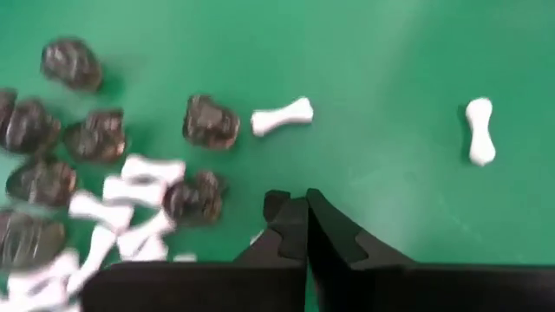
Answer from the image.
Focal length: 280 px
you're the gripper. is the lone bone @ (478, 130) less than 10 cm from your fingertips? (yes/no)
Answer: Yes
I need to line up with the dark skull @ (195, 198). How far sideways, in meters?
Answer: Left: 0.039 m
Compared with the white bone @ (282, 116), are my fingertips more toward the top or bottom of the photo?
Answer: Bottom
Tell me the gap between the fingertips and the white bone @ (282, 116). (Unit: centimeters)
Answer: Around 3.5 cm
